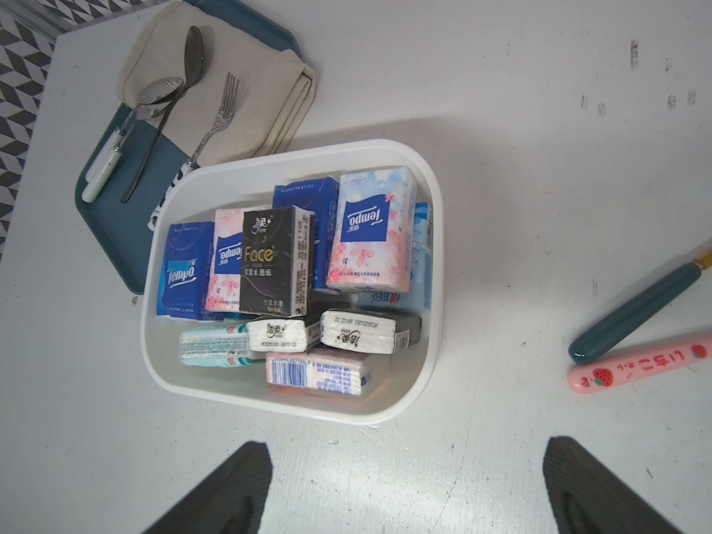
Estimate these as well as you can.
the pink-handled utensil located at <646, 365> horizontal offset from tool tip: 152 millimeters right
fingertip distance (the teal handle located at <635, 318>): 178 millimeters
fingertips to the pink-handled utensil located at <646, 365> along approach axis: 78 millimeters
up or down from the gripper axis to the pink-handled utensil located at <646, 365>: down
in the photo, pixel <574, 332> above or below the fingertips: above
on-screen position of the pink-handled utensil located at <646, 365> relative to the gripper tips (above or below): above
